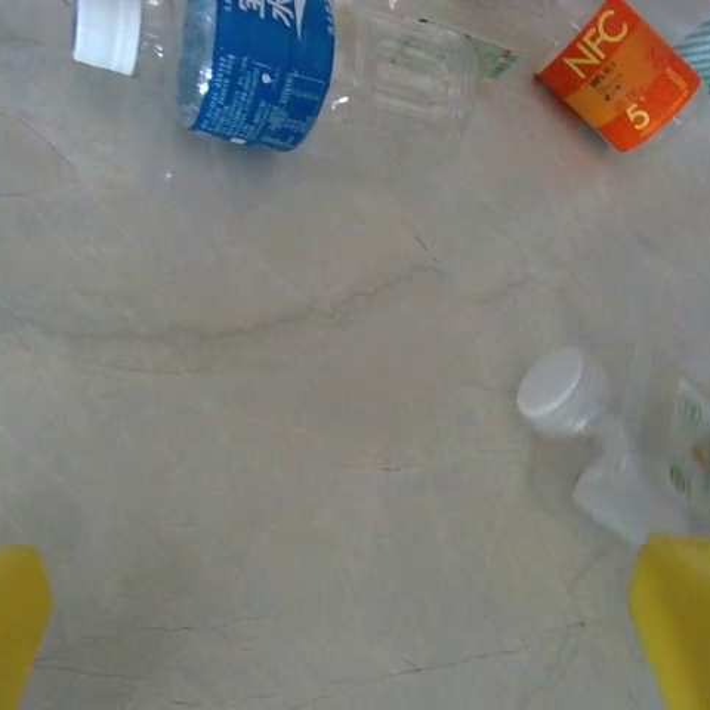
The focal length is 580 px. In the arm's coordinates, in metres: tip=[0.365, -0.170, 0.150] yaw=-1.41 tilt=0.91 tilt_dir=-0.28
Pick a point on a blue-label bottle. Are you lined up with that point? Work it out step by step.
Blue-label bottle: pixel (255, 67)
Going straight down, the gripper lands at: (159, 569)
Offset right in the image ≈ 0.005 m
Offset up in the image ≈ 0.167 m
Image right, in the arm's axes = (cos(yaw), sin(yaw)) = (cos(-1.41), sin(-1.41)) = (0.160, -0.987)
Image up, in the arm's axes = (-sin(yaw), cos(yaw)) = (0.987, 0.160)
Move = offset right × image right + offset up × image up = 0.005 × (0.160, -0.987) + 0.167 × (0.987, 0.160) = (0.166, 0.022) m
Target = tip + move = (0.365, -0.170) + (0.166, 0.022) = (0.531, -0.148) m
Distance to move = √(0.166² + 0.022²) = 0.167 m
Lined up (within 0.02 m)? 0.167 ≥ 0.02, so no
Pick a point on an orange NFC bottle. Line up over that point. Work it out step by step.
Orange NFC bottle: pixel (614, 74)
Going straight down, the gripper lands at: (159, 569)
Offset right in the image ≈ 0.223 m
Offset up in the image ≈ 0.268 m
Image right, in the arm's axes = (cos(yaw), sin(yaw)) = (cos(-1.41), sin(-1.41)) = (0.160, -0.987)
Image up, in the arm's axes = (-sin(yaw), cos(yaw)) = (0.987, 0.160)
Move = offset right × image right + offset up × image up = 0.223 × (0.160, -0.987) + 0.268 × (0.987, 0.160) = (0.300, -0.177) m
Target = tip + move = (0.365, -0.170) + (0.300, -0.177) = (0.665, -0.347) m
Distance to move = √(0.300² + (-0.177)²) = 0.348 m
Lined up before the move (within 0.02 m)? 0.348 ≥ 0.02, so no
